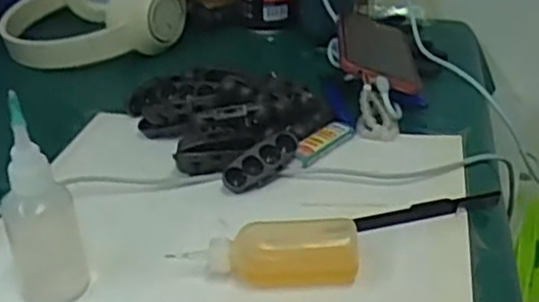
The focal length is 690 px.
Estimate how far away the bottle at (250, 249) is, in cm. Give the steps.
Opposite edges: (165, 255), (357, 246)
Real size: about 11.5 cm
Apparent size = sqrt((357 - 165)^2 + (255 - 246)^2) = 192 px
Distance from the camera = focal length * real size / apparent size = 690 * 11.5 / 192 = 41.3 cm
